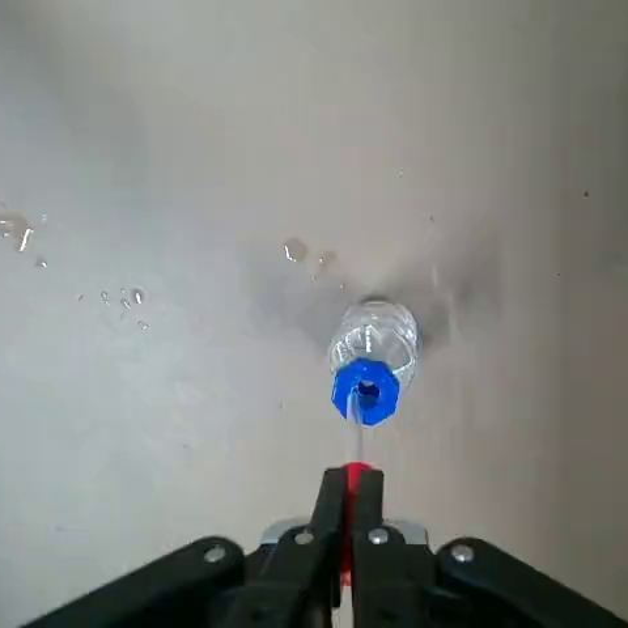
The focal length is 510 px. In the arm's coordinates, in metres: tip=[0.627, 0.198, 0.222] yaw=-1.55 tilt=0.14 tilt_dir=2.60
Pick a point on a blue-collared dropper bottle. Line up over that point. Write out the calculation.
Blue-collared dropper bottle: at (376, 351)
Where the gripper would land: (383, 371)
Offset right in the image: about -0.006 m
Offset up in the image: about 0.005 m
Image right, in the arm's axes = (cos(yaw), sin(yaw)) = (cos(-1.55), sin(-1.55)) = (0.021, -1.000)
Image up, in the arm's axes = (-sin(yaw), cos(yaw)) = (1.000, 0.021)
Move = offset right * image right + offset up * image up = -0.006 * (0.021, -1.000) + 0.005 * (1.000, 0.021) = (0.005, 0.006) m
New position = tip + move = (0.627, 0.198) + (0.005, 0.006) = (0.632, 0.204) m
Length of the move = sqrt(0.005^2 + 0.006^2) = 0.008 m
Lined up before the move (within 0.02 m)? 0.008 < 0.02, so yes
